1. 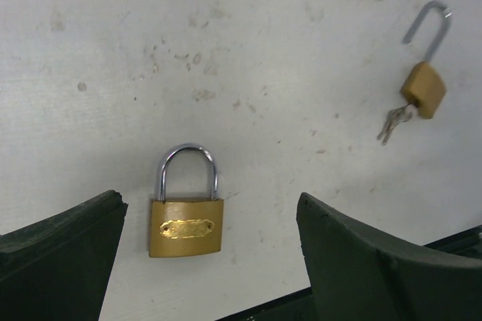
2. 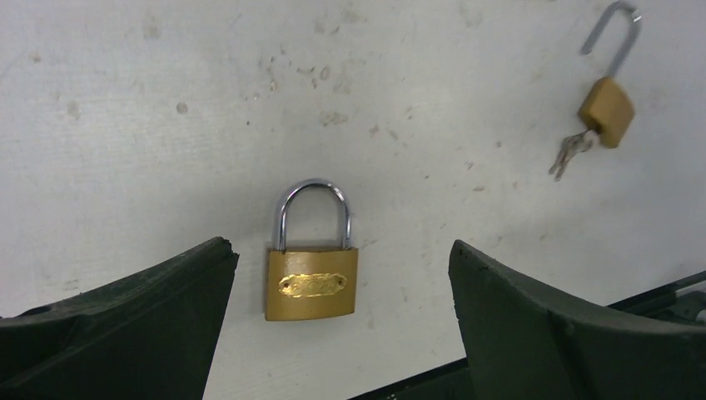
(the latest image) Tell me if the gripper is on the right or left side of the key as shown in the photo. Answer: left
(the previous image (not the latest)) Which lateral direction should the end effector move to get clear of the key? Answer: left
